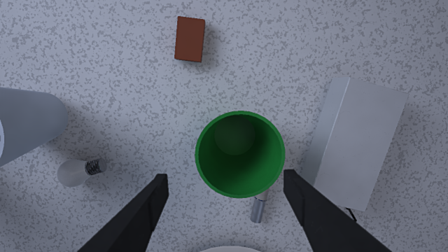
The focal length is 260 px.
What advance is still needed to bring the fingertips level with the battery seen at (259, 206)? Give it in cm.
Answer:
About 14.1cm.
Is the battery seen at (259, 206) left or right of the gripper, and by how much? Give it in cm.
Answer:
It's 4.2cm to the right.
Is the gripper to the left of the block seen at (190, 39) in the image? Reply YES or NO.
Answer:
NO
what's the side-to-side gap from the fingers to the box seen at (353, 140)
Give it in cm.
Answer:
My estimate is 13.5cm to the right.
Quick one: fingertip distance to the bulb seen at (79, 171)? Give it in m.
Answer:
0.212m in a straight line.
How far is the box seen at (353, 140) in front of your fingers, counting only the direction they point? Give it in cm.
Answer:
It's 11.7cm.
